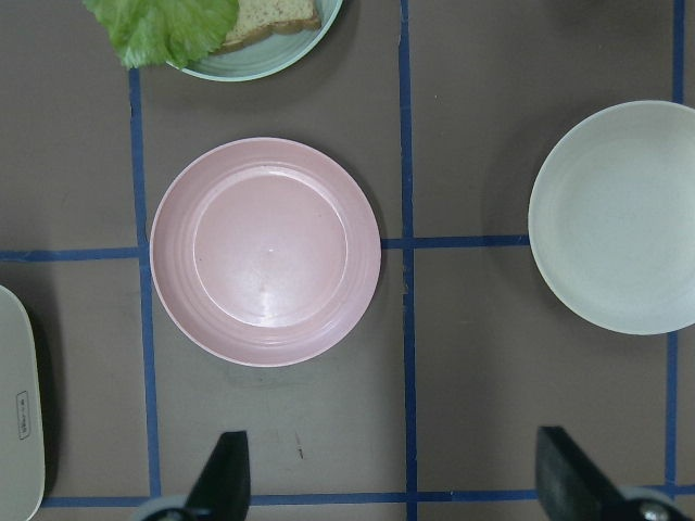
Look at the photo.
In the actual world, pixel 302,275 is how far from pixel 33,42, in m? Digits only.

0.323

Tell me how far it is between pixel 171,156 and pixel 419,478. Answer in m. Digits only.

0.380

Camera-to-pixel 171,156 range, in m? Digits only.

0.463

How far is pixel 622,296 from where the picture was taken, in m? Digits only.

0.455

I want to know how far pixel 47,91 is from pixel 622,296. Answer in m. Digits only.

0.556

